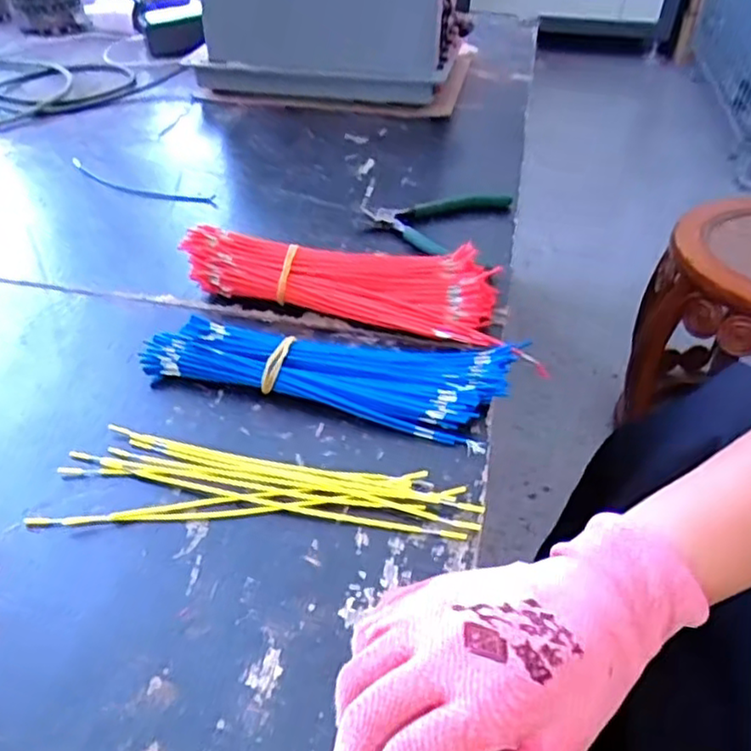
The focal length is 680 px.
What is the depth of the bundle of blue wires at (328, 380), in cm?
48.9
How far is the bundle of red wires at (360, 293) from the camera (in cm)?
55.3
